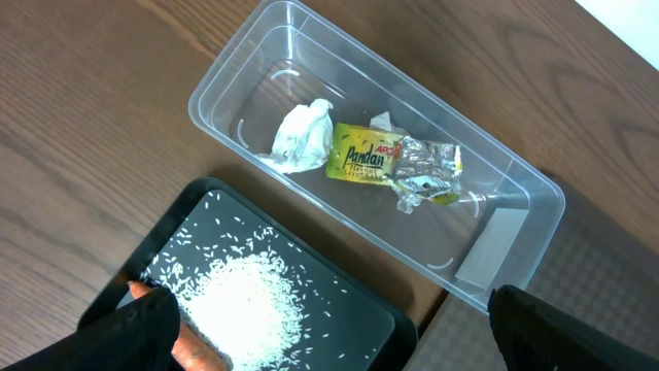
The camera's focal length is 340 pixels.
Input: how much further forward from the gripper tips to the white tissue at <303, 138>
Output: ~24.2 centimetres
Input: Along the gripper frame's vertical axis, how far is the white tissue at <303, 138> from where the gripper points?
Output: 3.0 centimetres down
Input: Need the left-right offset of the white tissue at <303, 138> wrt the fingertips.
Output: 2.8 centimetres left
